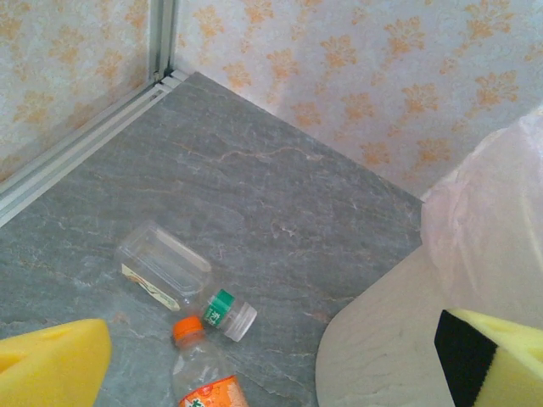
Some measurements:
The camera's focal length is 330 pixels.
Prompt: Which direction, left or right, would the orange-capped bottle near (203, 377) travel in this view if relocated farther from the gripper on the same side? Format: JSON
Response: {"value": "left"}

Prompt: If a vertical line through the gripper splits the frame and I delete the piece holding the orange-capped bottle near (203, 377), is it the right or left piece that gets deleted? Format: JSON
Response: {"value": "left"}

